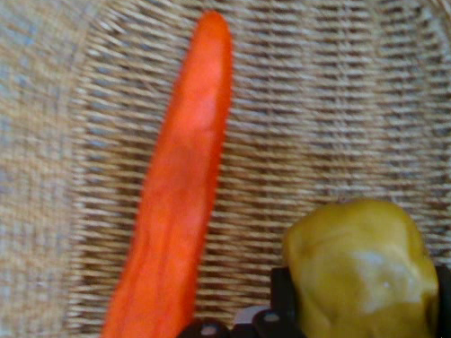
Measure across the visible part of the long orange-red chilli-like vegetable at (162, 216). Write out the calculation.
Real size: about 2.8 cm
Endpoints: (138, 209), (206, 229)
Size in the image = sqrt((206 - 138)^2 + (229 - 209)^2) = 71 px
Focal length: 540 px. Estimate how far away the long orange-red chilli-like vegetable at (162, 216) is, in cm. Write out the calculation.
Depth = focal length * real size / size in the image = 540 * 2.8 / 71 = 21.3 cm
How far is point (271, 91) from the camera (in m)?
0.241
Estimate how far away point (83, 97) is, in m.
0.245
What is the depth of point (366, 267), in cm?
15.8
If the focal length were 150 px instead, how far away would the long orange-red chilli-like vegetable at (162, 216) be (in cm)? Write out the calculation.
Depth = focal length * real size / size in the image = 150 * 2.8 / 71 = 5.9 cm
